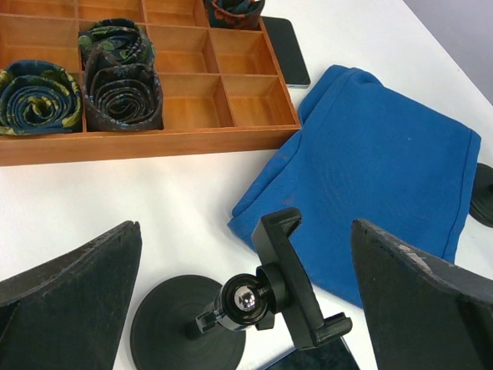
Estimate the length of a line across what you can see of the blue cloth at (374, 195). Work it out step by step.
Actual size ≈ 26.4 cm
Endpoints: (285, 144), (456, 243)
Apparent size = sqrt((456 - 285)^2 + (243 - 144)^2) = 198 px
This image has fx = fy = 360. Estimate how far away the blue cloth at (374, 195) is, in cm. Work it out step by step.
Depth = focal length * actual size / apparent size = 360 * 26.4 / 198 = 48.0 cm
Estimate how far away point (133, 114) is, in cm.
41.1
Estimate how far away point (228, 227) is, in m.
0.423
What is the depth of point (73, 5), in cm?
49.6
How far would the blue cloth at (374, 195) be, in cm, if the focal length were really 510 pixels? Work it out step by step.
Depth = focal length * actual size / apparent size = 510 * 26.4 / 198 = 68.0 cm
